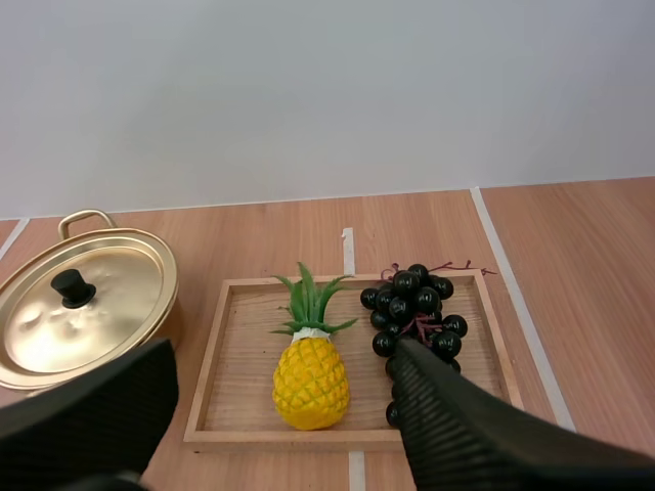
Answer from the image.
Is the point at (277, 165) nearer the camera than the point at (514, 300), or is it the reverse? point at (514, 300)
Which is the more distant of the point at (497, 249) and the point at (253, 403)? point at (497, 249)
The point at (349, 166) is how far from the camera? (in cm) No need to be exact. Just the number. 48
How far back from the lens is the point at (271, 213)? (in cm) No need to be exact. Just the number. 51
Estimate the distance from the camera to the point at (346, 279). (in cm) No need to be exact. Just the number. 40
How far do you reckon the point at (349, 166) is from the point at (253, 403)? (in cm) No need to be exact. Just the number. 29
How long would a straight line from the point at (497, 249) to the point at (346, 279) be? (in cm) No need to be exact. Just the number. 17
